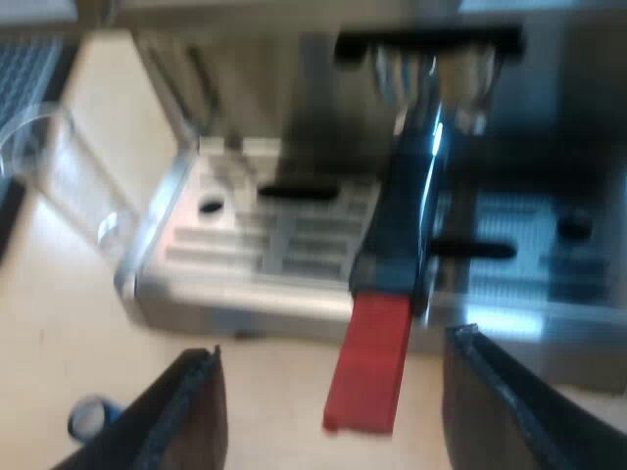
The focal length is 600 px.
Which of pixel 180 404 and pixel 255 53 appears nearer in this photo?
pixel 180 404

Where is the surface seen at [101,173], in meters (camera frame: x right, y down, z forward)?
(-0.154, -0.050, 0.420)

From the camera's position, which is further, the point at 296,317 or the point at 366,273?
the point at 296,317

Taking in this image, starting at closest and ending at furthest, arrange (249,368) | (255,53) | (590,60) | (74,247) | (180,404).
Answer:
(180,404) → (590,60) → (255,53) → (249,368) → (74,247)

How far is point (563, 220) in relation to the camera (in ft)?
1.086

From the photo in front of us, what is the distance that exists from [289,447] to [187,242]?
0.141 m

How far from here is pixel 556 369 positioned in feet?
1.022

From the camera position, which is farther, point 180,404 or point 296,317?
point 296,317

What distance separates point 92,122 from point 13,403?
0.279 m

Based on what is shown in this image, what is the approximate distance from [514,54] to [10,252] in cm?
42.4

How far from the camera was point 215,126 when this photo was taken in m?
0.415

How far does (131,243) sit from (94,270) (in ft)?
0.276

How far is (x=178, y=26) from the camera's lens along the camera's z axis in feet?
0.697

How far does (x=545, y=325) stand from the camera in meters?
0.300

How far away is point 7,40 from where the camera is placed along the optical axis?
235 mm

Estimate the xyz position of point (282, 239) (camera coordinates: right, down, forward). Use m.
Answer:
(-0.025, -0.004, 0.367)

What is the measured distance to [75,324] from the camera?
434 mm

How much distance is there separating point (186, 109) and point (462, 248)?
19.9 centimetres

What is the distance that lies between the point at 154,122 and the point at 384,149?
0.258 metres

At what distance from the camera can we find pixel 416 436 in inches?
13.22

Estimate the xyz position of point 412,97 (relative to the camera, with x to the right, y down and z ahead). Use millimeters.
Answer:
(40, -65, 264)

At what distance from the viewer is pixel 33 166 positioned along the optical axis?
37.2 cm

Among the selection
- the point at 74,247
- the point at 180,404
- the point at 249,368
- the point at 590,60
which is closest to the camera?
the point at 180,404
